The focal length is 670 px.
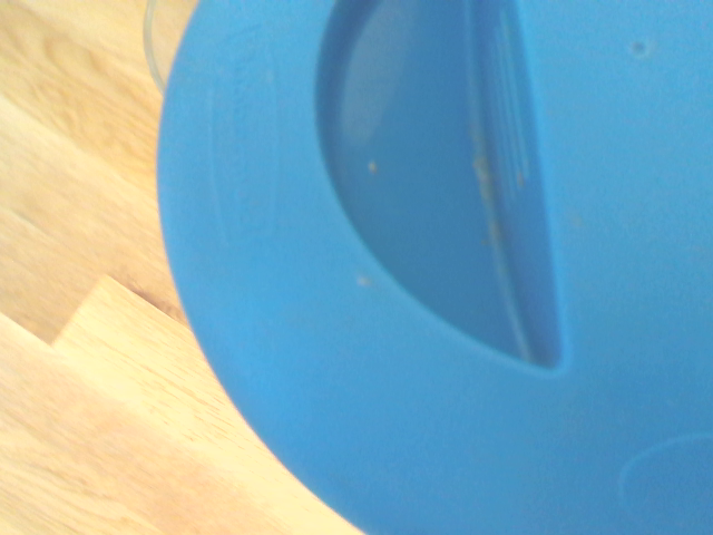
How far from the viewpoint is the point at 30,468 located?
1.251 feet

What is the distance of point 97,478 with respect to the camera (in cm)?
38.4

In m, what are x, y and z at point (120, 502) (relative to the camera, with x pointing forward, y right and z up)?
(0.385, -0.134, -0.136)

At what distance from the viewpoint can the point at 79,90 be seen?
1.239 feet

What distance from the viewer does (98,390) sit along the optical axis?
1.254 feet

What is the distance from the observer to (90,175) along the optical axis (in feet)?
1.244

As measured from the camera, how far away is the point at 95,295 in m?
0.381

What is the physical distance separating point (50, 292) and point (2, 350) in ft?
0.135

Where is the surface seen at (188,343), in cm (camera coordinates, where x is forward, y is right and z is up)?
(38.5, -9.6, -4.7)

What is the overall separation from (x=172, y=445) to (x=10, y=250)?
5.54 inches

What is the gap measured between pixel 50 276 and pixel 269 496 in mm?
174

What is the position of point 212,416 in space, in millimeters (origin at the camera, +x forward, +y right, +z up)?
(386, -83, -88)

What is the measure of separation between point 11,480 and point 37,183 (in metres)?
0.167

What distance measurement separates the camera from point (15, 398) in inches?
14.94

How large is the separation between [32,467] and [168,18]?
0.262 m

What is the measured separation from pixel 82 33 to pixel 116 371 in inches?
7.43

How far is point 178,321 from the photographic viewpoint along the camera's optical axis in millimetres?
384

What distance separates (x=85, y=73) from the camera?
0.378 meters
